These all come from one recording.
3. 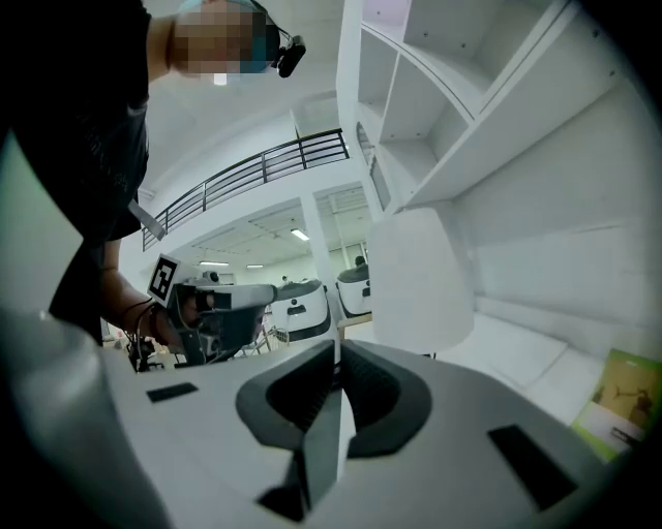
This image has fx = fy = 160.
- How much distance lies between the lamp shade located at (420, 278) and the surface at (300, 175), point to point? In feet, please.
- 8.7 feet
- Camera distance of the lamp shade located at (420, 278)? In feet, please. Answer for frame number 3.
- 0.6 feet
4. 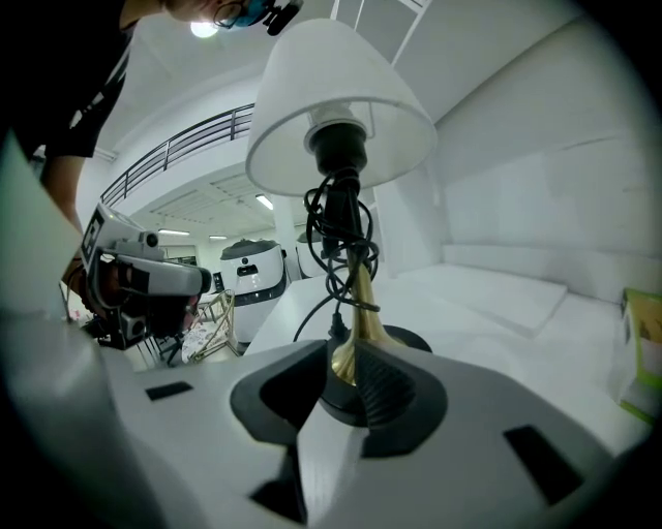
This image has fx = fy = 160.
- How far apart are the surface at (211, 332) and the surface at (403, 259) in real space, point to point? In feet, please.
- 4.2 feet
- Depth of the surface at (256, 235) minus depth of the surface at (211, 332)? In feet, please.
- 11.3 feet
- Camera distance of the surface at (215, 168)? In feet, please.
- 6.1 feet
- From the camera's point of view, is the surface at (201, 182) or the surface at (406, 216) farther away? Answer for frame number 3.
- the surface at (201, 182)
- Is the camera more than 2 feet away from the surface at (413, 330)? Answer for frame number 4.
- no
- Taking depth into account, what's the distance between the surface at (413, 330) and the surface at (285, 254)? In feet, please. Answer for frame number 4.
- 5.7 feet
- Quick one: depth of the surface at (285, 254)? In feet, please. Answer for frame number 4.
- 5.9 feet
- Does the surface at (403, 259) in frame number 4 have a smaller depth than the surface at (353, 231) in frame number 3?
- yes
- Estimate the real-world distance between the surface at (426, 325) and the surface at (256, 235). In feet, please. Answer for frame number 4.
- 16.0 feet
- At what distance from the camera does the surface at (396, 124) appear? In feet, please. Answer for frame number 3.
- 1.5 feet
